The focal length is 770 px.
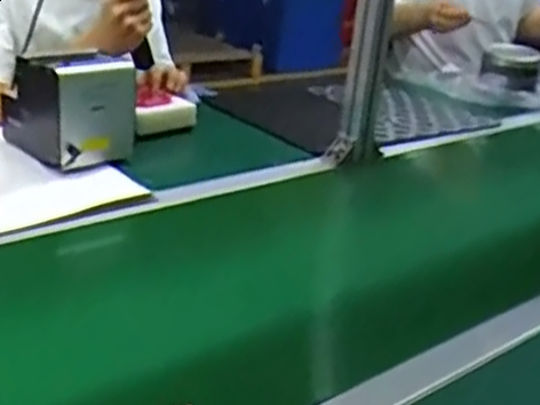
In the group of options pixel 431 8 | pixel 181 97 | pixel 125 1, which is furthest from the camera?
pixel 431 8

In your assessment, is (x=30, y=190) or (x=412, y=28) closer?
(x=30, y=190)

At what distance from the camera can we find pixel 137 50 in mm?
1254

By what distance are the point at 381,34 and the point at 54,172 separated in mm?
502

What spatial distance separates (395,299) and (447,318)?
97mm

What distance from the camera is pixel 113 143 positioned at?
3.618 feet

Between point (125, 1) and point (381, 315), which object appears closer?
point (125, 1)

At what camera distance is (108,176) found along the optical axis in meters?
1.075

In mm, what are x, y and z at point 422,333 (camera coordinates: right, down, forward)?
(271, 233, 1369)

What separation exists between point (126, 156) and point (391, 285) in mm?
532

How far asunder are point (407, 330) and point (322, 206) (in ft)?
0.904

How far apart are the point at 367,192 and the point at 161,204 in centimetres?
37.7

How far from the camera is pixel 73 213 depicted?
106.2cm

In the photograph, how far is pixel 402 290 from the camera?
4.412 feet

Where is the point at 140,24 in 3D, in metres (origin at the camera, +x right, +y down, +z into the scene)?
(-0.202, -0.277, 1.192)

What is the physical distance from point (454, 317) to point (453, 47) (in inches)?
39.59

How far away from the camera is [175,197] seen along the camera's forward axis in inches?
41.87

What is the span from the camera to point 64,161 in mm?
1046

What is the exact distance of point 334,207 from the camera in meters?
1.315

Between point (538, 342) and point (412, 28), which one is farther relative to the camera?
point (412, 28)

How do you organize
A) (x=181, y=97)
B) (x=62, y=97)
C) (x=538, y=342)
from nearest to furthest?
1. (x=538, y=342)
2. (x=62, y=97)
3. (x=181, y=97)

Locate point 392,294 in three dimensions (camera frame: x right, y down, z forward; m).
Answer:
(0.216, 0.162, 1.354)
